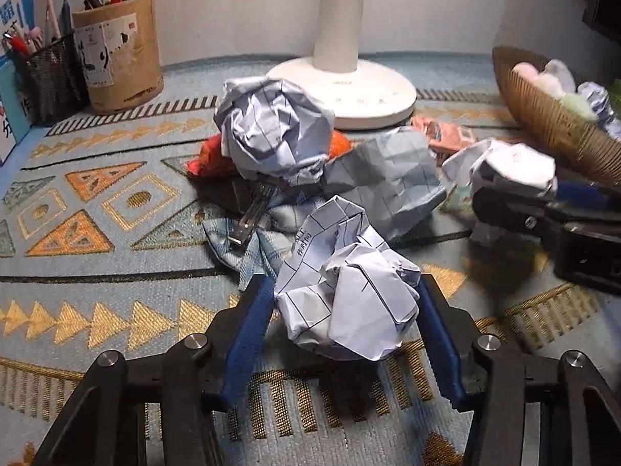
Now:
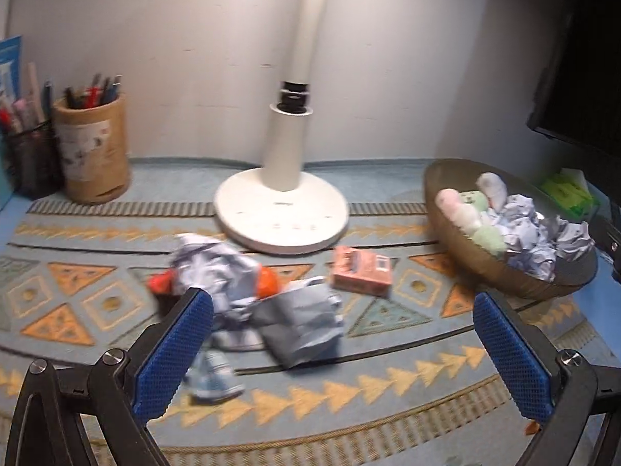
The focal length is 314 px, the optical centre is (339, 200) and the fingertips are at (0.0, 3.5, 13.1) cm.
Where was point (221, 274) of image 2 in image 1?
[284, 117]
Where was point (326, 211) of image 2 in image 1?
[392, 89]
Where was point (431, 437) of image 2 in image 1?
[555, 336]
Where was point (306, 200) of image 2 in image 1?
[367, 79]
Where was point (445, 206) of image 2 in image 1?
[525, 74]
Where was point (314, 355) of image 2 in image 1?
[411, 225]
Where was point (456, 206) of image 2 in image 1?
[534, 76]
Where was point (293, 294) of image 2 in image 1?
[382, 141]
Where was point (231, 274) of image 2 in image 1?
[296, 118]
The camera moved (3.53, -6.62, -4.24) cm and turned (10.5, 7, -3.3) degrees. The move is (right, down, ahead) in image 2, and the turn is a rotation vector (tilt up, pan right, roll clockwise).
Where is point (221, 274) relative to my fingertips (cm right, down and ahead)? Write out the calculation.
Same point in image 1: (284, 117)
Lens distortion: too large to triangulate
Depth by eye: about 19.8 cm
Right of the camera: about -8.0 cm
Down from the camera: about 5.1 cm
From the fingertips = (right, down, depth) - fingertips = (-8.0, 5.1, 19.8) - (0.0, 3.5, 13.1) = (-8.0, 1.6, 6.7) cm
If I closed now, would that point be between the fingertips? no
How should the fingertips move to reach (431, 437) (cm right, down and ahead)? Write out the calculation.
Same point in image 1: (555, 336)
Lens distortion: too large to triangulate
Depth by eye: about 17.7 cm
Right of the camera: about 6.9 cm
Down from the camera: about 17.7 cm
From the fingertips = (right, down, depth) - fingertips = (6.9, 17.7, 17.7) - (0.0, 3.5, 13.1) = (6.9, 14.2, 4.6) cm
If I closed now, would that point be between the fingertips? no
